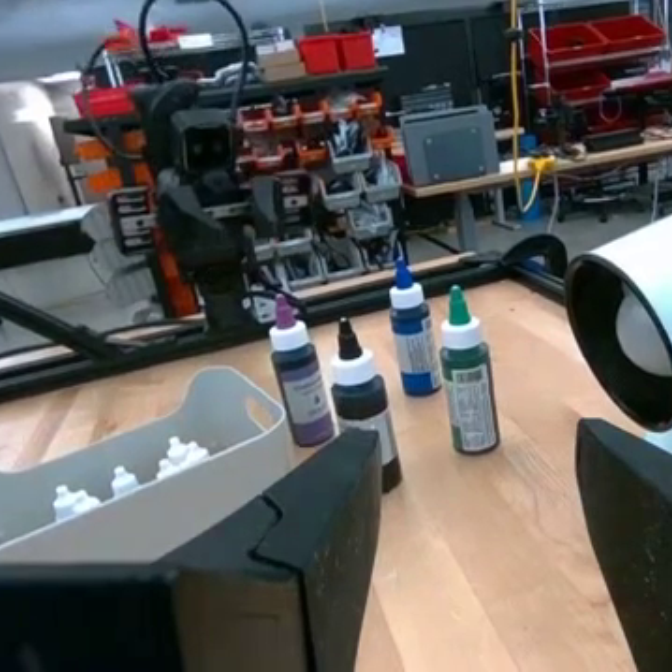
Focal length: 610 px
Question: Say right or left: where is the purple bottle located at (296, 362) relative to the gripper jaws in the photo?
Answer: Left.

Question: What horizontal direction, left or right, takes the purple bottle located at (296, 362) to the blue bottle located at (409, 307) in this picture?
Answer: Right.

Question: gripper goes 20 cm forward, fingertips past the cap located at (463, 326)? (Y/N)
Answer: N.

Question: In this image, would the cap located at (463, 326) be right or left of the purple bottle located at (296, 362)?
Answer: Right.

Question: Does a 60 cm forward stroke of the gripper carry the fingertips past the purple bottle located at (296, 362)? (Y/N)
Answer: Y.

